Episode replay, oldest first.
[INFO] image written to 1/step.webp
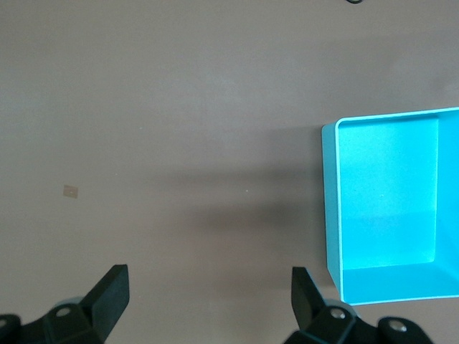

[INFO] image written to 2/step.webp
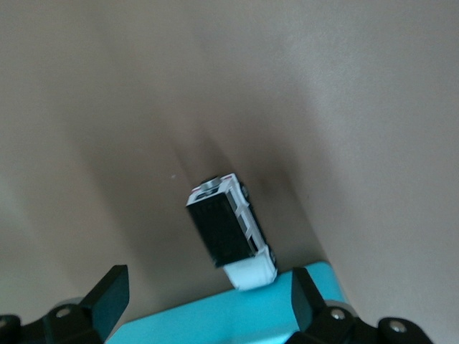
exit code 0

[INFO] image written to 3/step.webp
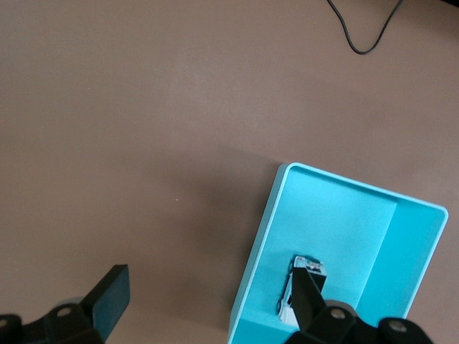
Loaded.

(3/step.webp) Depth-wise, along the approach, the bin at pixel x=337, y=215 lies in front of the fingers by 12.6in.
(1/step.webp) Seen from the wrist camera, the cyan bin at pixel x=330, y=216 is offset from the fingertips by 7.8in to the right.
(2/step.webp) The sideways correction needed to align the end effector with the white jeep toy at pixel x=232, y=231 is 0.5in to the right.
